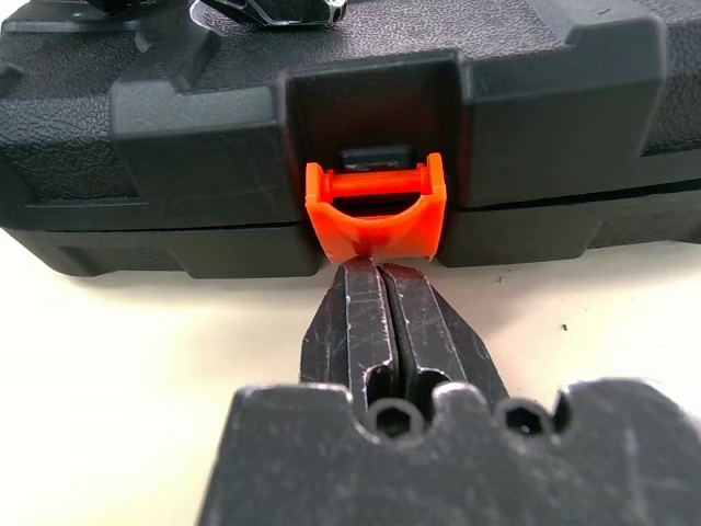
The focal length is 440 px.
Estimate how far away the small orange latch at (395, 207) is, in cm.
9.1
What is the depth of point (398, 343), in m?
0.068
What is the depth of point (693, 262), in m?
0.116
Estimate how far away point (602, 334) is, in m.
0.106
